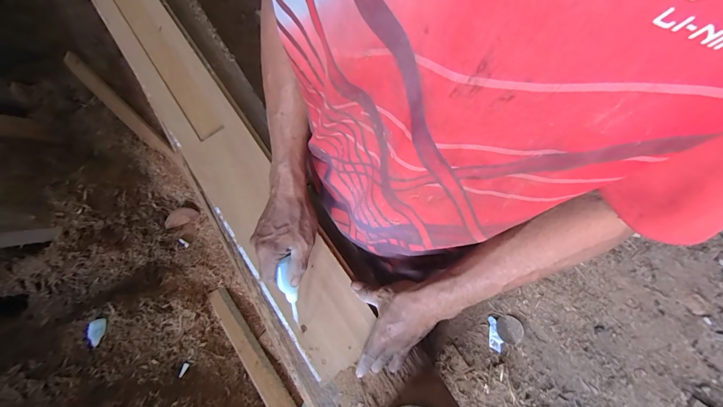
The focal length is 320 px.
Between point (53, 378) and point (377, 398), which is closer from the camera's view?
point (377, 398)

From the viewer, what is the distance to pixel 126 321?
0.838 m

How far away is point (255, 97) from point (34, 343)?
78.4 cm

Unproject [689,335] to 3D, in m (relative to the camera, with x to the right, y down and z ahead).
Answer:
(1.142, 0.461, 1.115)

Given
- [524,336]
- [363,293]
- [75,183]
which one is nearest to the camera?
[363,293]

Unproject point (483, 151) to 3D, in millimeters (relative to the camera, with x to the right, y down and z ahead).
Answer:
(87, -37, 228)

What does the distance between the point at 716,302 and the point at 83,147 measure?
89.23 inches

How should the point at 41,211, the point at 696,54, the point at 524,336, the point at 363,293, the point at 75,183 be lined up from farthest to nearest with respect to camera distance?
1. the point at 524,336
2. the point at 75,183
3. the point at 41,211
4. the point at 363,293
5. the point at 696,54

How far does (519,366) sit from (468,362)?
174mm

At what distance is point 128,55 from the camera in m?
0.664

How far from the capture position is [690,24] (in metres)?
0.132

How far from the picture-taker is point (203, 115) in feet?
2.000

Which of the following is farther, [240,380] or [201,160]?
[240,380]

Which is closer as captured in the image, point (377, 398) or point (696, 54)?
point (696, 54)

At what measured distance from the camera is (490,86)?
0.178 meters

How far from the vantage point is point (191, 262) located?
1002mm

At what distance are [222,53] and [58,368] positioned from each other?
2.680ft

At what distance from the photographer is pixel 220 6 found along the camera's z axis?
1817 mm

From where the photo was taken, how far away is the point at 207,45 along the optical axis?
0.725 m

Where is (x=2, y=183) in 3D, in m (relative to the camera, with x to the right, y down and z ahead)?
(-0.906, -0.049, 0.808)

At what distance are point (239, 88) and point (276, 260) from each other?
1.393 ft

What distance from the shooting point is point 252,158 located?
1.917 ft

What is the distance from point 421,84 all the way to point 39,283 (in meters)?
1.048
